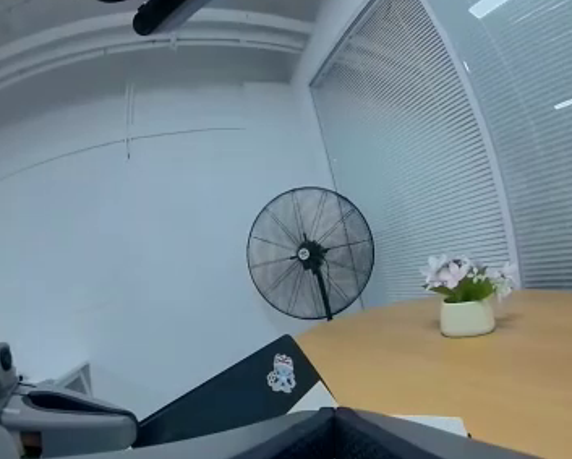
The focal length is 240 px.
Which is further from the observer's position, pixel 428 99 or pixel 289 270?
pixel 289 270

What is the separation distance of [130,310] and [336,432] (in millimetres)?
1723

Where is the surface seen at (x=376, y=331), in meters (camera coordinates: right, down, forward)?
(0.246, 0.278, 0.597)

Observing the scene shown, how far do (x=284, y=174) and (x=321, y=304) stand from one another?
99.9 cm

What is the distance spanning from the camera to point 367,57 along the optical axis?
1.289 meters

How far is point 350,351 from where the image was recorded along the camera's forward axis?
1.677 ft

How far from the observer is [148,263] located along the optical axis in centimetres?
151.6

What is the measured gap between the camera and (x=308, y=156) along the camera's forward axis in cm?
195.6

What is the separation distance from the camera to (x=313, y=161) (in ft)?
6.418

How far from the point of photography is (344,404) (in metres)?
0.299

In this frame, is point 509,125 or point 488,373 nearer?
point 488,373

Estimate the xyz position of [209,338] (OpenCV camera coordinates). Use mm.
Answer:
(-516, 679, 1482)

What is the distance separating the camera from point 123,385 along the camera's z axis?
1.274 meters

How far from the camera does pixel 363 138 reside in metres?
1.413

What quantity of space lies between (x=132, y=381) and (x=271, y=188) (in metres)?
1.607

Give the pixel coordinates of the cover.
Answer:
(219,390)

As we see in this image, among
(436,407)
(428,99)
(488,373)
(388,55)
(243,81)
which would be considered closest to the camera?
(436,407)

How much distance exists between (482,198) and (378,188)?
61.9cm
